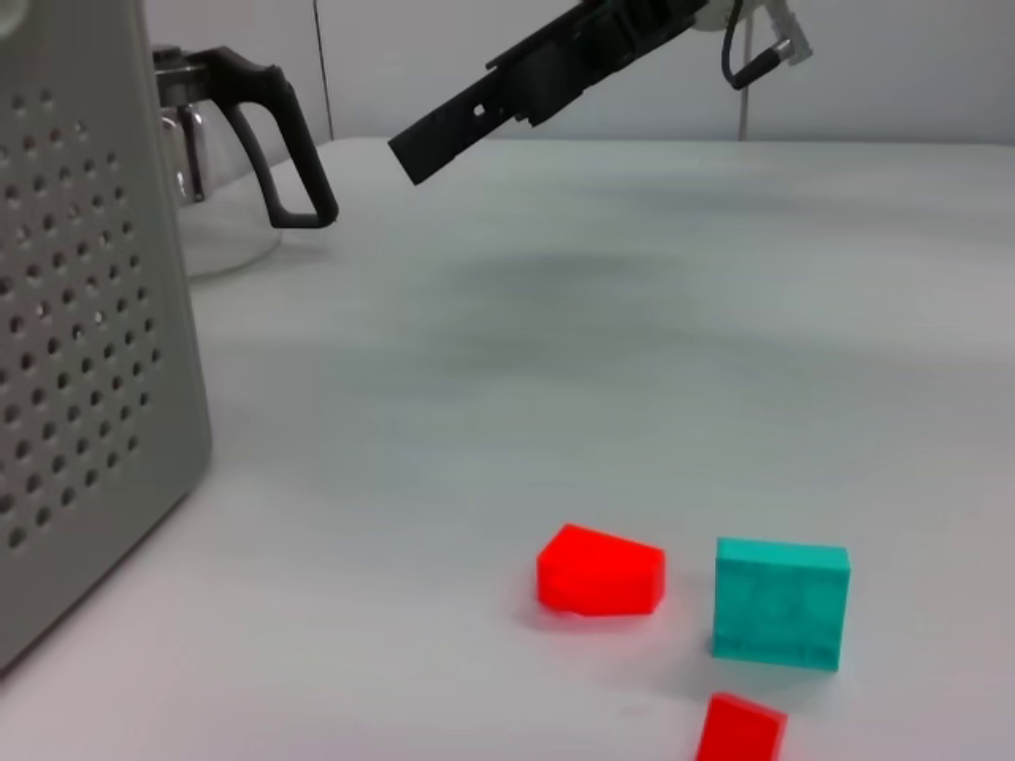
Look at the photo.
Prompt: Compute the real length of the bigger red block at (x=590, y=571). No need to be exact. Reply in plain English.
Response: The longest measurement of the bigger red block at (x=590, y=571) is around 4 centimetres.

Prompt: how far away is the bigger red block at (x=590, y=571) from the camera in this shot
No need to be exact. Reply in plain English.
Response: The distance between the lens and the bigger red block at (x=590, y=571) is 27 centimetres.

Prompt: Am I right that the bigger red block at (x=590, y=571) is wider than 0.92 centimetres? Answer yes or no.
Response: yes

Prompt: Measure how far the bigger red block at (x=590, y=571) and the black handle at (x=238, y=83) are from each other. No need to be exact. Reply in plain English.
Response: distance from the bigger red block at (x=590, y=571) to the black handle at (x=238, y=83) is roughly 38 centimetres

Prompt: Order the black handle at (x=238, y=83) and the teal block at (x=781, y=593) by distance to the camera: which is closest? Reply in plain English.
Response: In the comparison between the black handle at (x=238, y=83) and the teal block at (x=781, y=593), the closer to the camera is the teal block.

